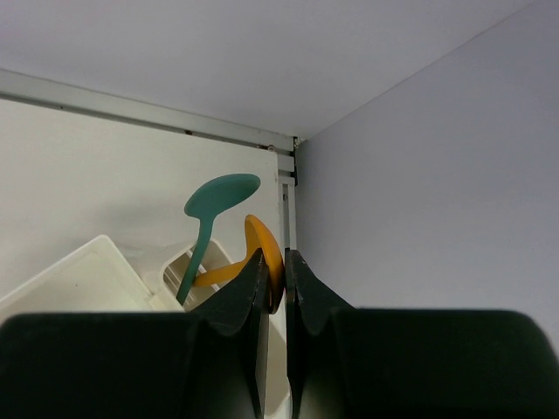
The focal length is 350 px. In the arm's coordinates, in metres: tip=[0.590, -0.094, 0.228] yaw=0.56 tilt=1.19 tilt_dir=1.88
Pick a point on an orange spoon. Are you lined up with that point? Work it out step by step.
Orange spoon: at (263, 233)
Spot straight below the gripper: (155, 281)
Error right in the picture ≈ -0.010 m (measured parallel to the ground, though from here the point appears right of the landing spot)
Error up in the picture ≈ 0.008 m
Picture right, in the arm's axes = (cos(yaw), sin(yaw)) = (cos(0.56), sin(0.56)) = (0.847, 0.531)
Picture up, in the arm's axes = (-sin(yaw), cos(yaw)) = (-0.531, 0.847)
Move = error right · picture right + error up · picture up = -0.010 · (0.847, 0.531) + 0.008 · (-0.531, 0.847) = (-0.013, 0.001) m
New position = tip + move = (0.590, -0.094) + (-0.013, 0.001) = (0.577, -0.093) m
Distance to move = √((-0.013)² + 0.001²) = 0.013 m
Lined up (within 0.02 m)? 0.013 < 0.02, so yes
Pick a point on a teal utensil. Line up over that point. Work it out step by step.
Teal utensil: at (218, 195)
Spot straight below the gripper: (155, 281)
Error right in the picture ≈ -0.014 m (measured parallel to the ground, though from here the point appears right of the landing spot)
Error up in the picture ≈ 0.034 m
Picture right, in the arm's axes = (cos(yaw), sin(yaw)) = (cos(0.56), sin(0.56)) = (0.847, 0.531)
Picture up, in the arm's axes = (-sin(yaw), cos(yaw)) = (-0.531, 0.847)
Move = error right · picture right + error up · picture up = -0.014 · (0.847, 0.531) + 0.034 · (-0.531, 0.847) = (-0.030, 0.021) m
New position = tip + move = (0.590, -0.094) + (-0.030, 0.021) = (0.560, -0.073) m
Distance to move = √((-0.030)² + 0.021²) = 0.037 m
Already lined up (within 0.02 m)? 0.037 ≥ 0.02, so no
